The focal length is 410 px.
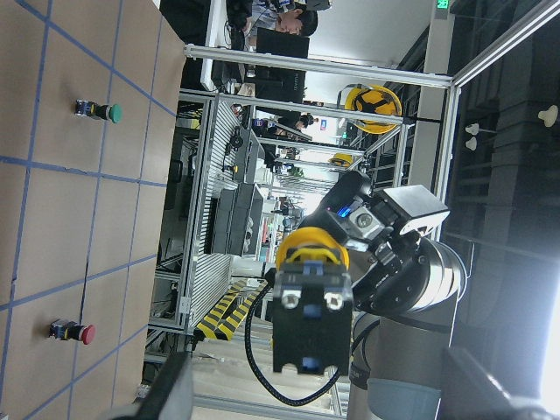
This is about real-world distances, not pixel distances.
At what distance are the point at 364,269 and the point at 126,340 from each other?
104.3 centimetres

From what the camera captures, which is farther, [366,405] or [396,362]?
[366,405]

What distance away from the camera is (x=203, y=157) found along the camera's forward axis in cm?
196.9

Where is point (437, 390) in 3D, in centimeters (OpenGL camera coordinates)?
(17.1, -19.7, -44.6)

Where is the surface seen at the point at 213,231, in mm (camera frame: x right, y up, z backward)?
(-372, -106, -2173)

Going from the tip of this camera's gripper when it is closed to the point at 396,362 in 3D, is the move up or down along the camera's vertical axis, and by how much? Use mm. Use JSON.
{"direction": "down", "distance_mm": 110}

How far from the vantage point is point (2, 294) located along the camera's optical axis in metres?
0.656

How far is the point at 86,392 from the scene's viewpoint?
99.7cm

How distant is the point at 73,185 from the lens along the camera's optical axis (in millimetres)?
816

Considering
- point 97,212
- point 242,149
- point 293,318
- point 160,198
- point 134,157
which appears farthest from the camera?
point 242,149

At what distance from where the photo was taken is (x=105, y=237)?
985 mm

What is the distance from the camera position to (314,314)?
0.313m

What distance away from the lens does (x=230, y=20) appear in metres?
2.267

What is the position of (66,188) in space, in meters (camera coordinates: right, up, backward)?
(-0.423, 0.045, -0.793)

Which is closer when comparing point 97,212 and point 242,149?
point 97,212

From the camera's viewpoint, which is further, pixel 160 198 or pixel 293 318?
pixel 160 198

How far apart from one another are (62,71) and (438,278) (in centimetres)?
71.5

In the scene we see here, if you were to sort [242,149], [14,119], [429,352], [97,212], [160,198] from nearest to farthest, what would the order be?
[429,352] → [14,119] → [97,212] → [160,198] → [242,149]

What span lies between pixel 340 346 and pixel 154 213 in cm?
108.6

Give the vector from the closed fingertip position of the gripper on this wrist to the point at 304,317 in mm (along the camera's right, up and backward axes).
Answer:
(5, -25, -156)

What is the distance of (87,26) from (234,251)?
1532 mm

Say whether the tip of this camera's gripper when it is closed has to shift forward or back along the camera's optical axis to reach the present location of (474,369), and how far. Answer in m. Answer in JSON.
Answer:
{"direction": "back", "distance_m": 0.035}

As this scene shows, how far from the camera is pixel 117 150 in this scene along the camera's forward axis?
98.5 centimetres

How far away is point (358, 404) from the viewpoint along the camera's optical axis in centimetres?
55.6

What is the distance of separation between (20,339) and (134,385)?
0.706 meters

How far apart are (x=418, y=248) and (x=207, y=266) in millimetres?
1994

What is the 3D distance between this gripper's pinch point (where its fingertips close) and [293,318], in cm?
16.1
